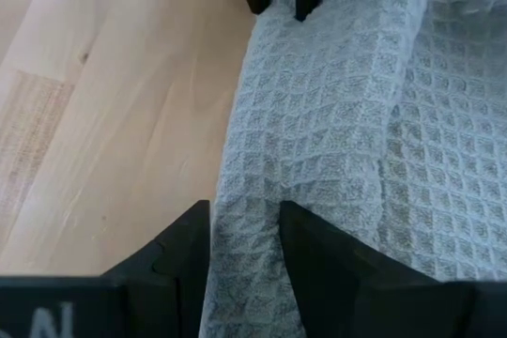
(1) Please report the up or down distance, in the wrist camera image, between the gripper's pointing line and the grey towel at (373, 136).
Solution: Up: 3.1 cm
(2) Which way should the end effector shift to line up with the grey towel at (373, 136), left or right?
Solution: Right
